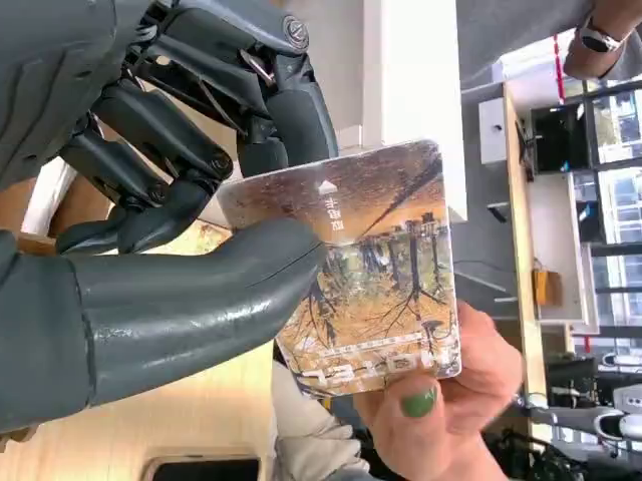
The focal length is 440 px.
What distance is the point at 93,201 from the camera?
24.2cm

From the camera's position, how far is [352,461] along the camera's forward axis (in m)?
0.800

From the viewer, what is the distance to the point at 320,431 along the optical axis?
820 mm

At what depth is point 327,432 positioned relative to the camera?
826 mm

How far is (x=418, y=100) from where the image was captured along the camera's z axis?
0.368 metres

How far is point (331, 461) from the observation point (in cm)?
77.6

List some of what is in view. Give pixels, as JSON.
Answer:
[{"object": "card", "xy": [371, 271]}]
